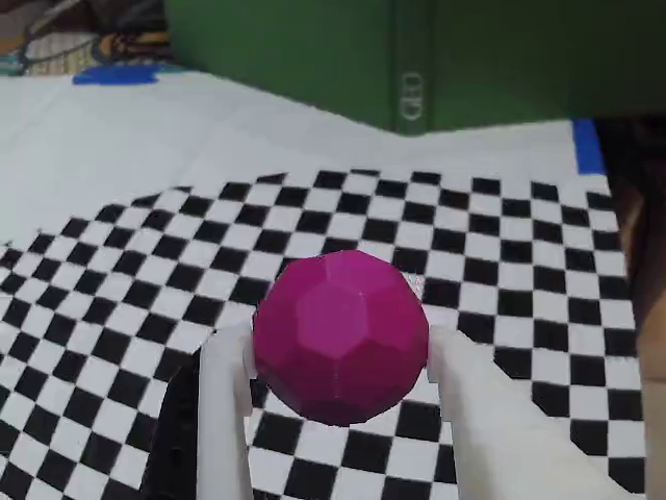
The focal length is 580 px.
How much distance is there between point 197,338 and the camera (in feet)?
0.902

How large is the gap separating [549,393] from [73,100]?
47.9cm

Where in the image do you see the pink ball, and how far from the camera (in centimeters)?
[340,335], 10.6 centimeters

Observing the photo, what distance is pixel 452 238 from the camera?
13.07 inches

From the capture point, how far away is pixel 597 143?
16.40 inches

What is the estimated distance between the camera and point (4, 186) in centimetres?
36.6

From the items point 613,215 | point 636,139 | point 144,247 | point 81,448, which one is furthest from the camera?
point 636,139

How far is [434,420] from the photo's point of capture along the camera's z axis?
0.806 ft

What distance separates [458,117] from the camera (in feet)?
1.343

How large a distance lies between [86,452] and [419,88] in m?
0.312

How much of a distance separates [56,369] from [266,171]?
0.643ft

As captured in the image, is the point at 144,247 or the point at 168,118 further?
the point at 168,118

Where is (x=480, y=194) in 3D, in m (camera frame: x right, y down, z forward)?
(0.068, -0.034, 0.364)

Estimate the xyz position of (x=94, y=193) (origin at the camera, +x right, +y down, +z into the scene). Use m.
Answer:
(-0.198, -0.038, 0.359)

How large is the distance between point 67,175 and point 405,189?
255 mm

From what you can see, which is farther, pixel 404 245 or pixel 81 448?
pixel 404 245

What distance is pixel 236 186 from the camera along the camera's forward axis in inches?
14.32

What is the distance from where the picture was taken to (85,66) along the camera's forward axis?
52.4 cm
